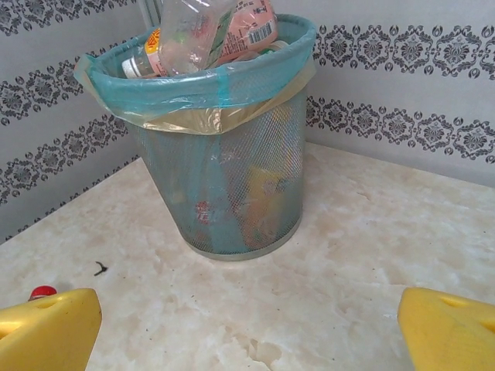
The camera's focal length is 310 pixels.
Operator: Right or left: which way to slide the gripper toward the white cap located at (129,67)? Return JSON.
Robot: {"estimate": "left"}
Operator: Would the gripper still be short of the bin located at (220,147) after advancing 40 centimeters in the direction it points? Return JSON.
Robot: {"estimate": false}
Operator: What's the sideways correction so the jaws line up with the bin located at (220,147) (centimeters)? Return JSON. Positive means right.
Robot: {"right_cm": -2.7}
